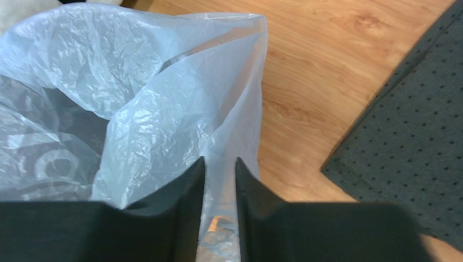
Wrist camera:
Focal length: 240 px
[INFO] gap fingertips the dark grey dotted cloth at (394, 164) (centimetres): 33
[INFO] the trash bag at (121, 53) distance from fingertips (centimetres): 12
